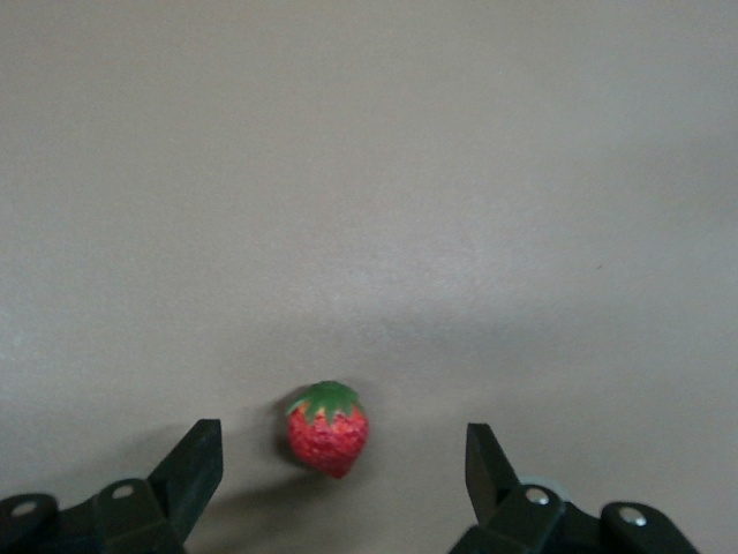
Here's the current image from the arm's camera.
Give me the direct distance from the spot at pixel (593,211) to the spot at pixel (609,434). (in mm) A rough figure will do.
The distance is about 123 mm.
The spot at pixel (593,211) — depth, in mm? A rough figure will do.
Estimated at 256 mm.
How far apart are the spot at pixel (649,339) and the spot at pixel (615,486) in real space, point to point, in mm? A rough figure will do.
84 mm
